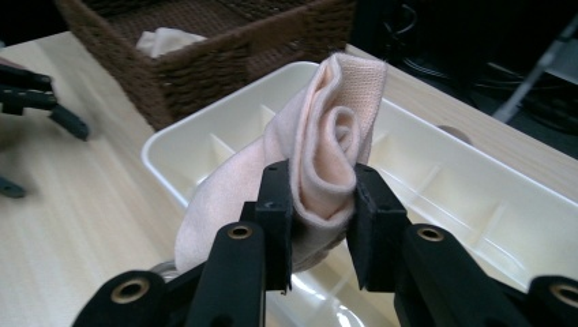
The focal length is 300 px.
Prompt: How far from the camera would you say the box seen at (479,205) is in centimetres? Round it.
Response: Maybe 26cm.

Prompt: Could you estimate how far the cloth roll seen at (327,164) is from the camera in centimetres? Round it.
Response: The depth is 9cm.

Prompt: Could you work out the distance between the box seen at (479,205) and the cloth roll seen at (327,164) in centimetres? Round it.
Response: Approximately 23cm.

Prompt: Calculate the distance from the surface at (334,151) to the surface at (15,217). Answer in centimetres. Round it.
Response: It's about 32cm.

